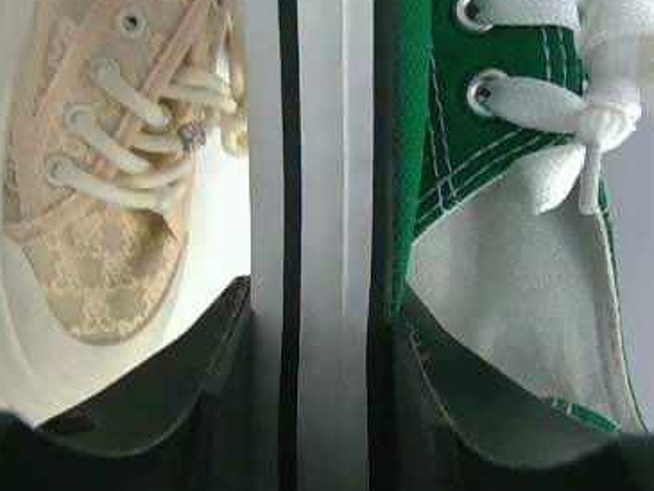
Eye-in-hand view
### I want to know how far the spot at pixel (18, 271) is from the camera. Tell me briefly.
The spot at pixel (18, 271) sits about 200 mm away.

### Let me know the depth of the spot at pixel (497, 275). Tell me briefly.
It's about 167 mm away.

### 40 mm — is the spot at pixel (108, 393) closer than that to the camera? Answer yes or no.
no

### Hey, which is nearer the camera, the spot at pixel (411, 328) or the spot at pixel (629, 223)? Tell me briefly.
Should be the spot at pixel (411, 328).

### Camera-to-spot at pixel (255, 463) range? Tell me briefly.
116 mm.

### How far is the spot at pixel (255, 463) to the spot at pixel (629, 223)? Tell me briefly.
Estimated: 814 mm.

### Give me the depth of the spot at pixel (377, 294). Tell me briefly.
Its depth is about 109 mm.

